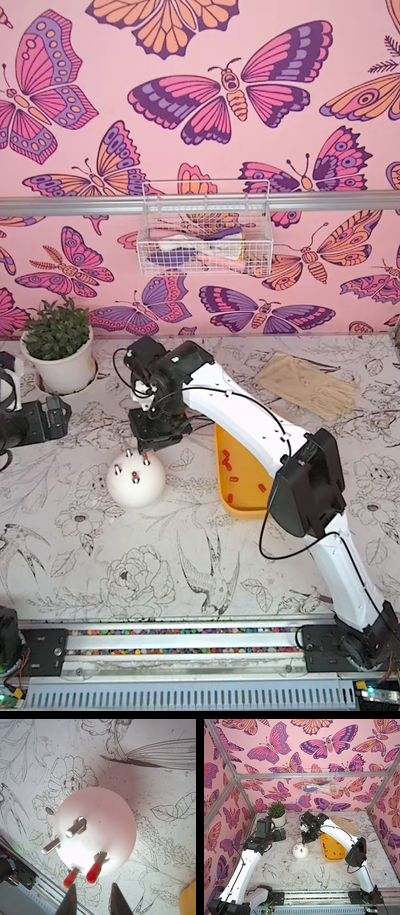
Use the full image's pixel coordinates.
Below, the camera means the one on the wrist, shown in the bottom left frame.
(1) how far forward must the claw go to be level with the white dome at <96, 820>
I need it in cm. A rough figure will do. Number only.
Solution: 5
